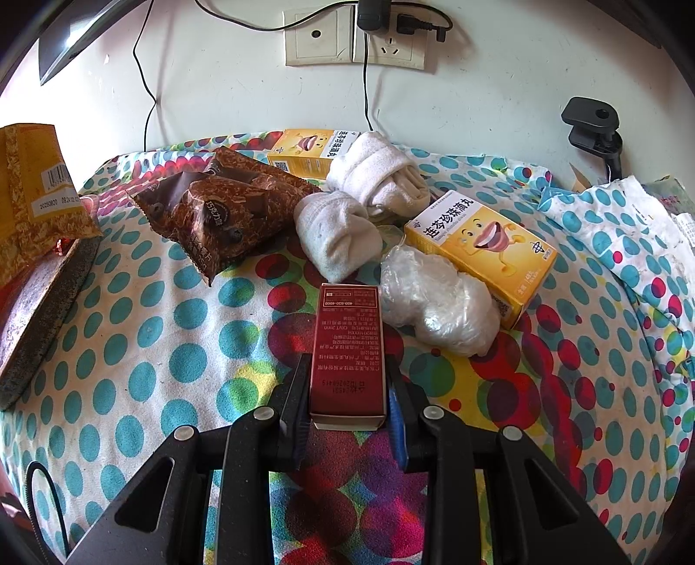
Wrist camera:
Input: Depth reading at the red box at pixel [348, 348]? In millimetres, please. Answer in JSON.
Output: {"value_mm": 105}
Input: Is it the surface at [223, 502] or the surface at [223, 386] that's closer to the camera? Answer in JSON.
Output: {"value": "surface at [223, 502]"}
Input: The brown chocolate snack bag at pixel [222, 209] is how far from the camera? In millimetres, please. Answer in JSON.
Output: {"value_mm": 137}
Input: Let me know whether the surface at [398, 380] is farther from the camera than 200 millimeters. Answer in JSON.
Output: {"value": false}
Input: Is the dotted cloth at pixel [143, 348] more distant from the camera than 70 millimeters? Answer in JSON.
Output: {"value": true}
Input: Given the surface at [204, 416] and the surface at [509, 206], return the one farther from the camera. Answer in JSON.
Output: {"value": "surface at [509, 206]"}
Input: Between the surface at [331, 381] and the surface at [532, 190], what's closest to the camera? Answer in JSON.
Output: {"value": "surface at [331, 381]"}
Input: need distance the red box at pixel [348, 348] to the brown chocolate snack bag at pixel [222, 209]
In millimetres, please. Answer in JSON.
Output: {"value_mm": 107}
